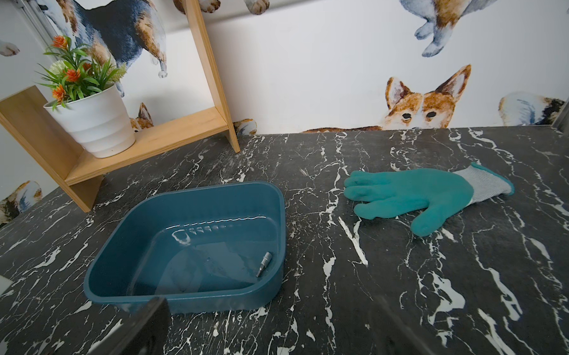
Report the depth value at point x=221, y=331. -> around 23.7cm
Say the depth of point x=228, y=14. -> around 48.5cm
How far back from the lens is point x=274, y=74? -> around 53.7cm
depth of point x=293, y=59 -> around 51.1cm
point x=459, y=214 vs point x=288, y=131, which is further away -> point x=288, y=131
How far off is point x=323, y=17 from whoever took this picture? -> around 45.6cm
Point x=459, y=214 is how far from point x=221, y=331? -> around 35.1cm
